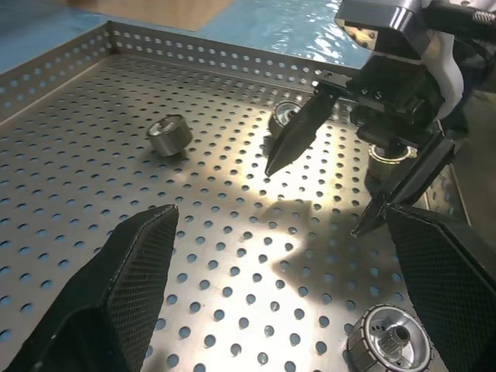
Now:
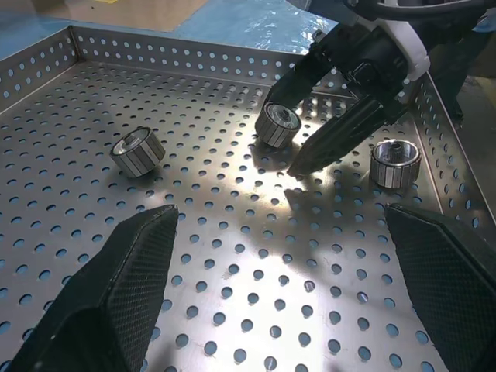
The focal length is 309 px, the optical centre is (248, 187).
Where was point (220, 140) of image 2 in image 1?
[239, 131]
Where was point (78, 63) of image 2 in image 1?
[112, 54]
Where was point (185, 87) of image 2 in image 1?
[208, 83]
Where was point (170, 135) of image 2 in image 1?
[195, 123]
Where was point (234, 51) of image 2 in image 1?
[254, 53]
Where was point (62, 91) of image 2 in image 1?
[99, 78]
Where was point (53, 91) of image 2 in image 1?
[91, 79]
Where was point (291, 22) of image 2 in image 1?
[307, 28]
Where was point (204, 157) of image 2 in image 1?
[225, 144]
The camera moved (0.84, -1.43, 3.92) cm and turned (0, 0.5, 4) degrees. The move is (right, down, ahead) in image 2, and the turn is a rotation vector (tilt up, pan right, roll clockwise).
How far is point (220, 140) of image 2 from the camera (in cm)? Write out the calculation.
Same point in image 1: (239, 131)
Lens distortion: small
Without the rotation = (239, 131) rotated by (0, -0.5, -4) degrees = (232, 132)
Shift in x = 232 - 220 = 12 px
Pixels from centre = 232 - 248 = -16 px
Depth = (focal length * move right - pixels from centre * move ahead) / shift = (309 * 0.84 - (-16) * 3.92) / 12 = (259.56 - (-62.72)) / 12 = 322.28 / 12 = 26.9 cm
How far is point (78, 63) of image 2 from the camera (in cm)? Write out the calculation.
Same point in image 1: (112, 54)
Lens distortion: small
Without the rotation = (112, 54) rotated by (0, -0.5, -4) degrees = (100, 63)
Shift in x = 100 - 78 = 22 px
Pixels from centre = 100 - 248 = -148 px
Depth = (focal length * move right - pixels from centre * move ahead) / shift = (309 * 0.84 - (-148) * 3.92) / 22 = (259.56 - (-580.16)) / 22 = 839.72 / 22 = 38.2 cm
